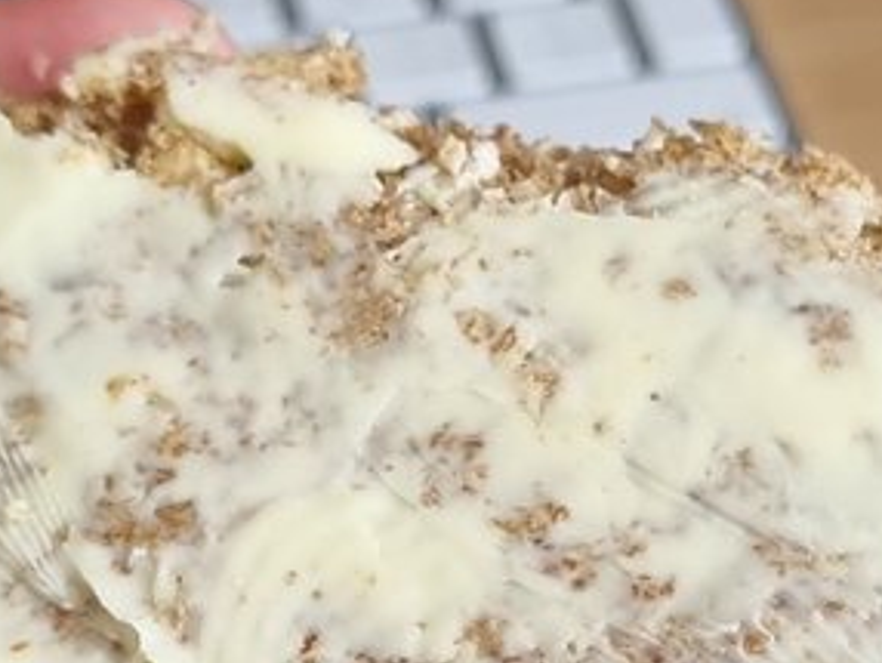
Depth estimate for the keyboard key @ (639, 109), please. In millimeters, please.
About 559 millimeters from the camera.
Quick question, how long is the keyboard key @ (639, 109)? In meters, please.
I'd guess 0.042 meters.
